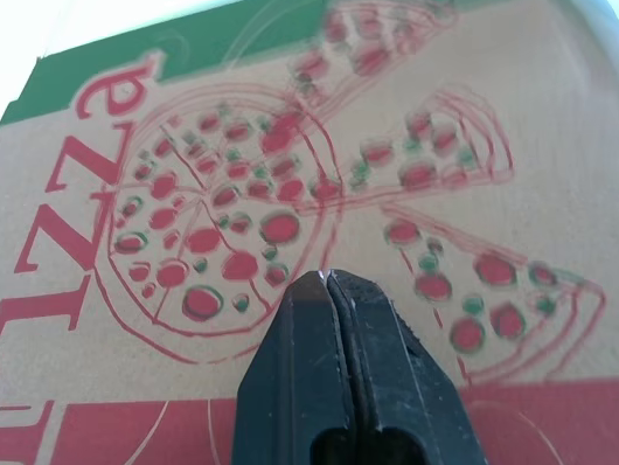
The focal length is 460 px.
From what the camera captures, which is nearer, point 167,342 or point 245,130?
point 167,342

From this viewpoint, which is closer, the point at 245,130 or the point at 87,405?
the point at 87,405

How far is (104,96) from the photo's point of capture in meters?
0.180

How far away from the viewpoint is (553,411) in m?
0.080

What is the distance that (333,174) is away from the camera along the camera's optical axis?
12.5 cm

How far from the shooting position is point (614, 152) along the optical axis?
0.103 m

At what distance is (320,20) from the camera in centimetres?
16.6

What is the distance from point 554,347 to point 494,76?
2.96 inches

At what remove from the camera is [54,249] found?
140 mm

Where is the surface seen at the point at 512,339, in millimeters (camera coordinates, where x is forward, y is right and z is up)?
(89, 39, -20)

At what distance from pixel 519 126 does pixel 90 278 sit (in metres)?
0.122

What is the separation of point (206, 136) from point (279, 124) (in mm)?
26

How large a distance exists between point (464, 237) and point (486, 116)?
0.037 metres

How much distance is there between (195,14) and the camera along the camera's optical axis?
19.4 centimetres

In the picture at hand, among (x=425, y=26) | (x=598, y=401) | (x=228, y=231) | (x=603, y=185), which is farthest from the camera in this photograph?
(x=425, y=26)

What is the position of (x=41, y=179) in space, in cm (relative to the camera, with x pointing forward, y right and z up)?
(16.2, -9.7, 1.9)

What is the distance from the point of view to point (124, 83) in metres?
0.181

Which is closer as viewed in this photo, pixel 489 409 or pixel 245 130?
pixel 489 409

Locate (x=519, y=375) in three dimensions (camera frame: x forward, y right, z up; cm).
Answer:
(8.5, 3.8, -2.6)

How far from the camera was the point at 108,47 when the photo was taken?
0.200 meters

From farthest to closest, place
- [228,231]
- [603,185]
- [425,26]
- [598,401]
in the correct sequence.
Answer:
[425,26] → [228,231] → [603,185] → [598,401]

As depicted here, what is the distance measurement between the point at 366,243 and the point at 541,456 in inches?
2.13

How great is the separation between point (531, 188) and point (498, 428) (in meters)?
0.053
